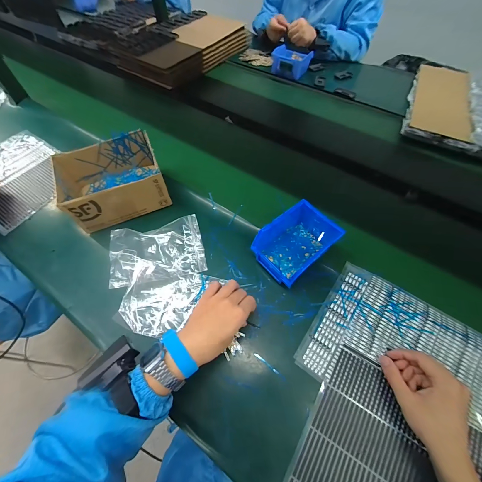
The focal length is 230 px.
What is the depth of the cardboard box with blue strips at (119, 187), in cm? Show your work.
Edge pixels: (56, 205), (159, 169)
True size ≈ 24.7 cm
Size in the image = √((159 - 56)² + (205 - 169)²) = 109 px
Depth = focal length · true size / size in the image = 230 · 24.7 / 109 = 52.1 cm
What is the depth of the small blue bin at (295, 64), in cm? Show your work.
Edge pixels: (271, 55), (309, 64)
True size ≈ 15.2 cm
Size in the image = √((309 - 271)² + (64 - 55)²) = 39 px
Depth = focal length · true size / size in the image = 230 · 15.2 / 39 = 89.6 cm
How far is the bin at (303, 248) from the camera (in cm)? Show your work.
Edge pixels: (266, 270), (323, 214)
True size ≈ 15.9 cm
Size in the image = √((323 - 266)² + (270 - 214)²) = 80 px
Depth = focal length · true size / size in the image = 230 · 15.9 / 80 = 45.7 cm
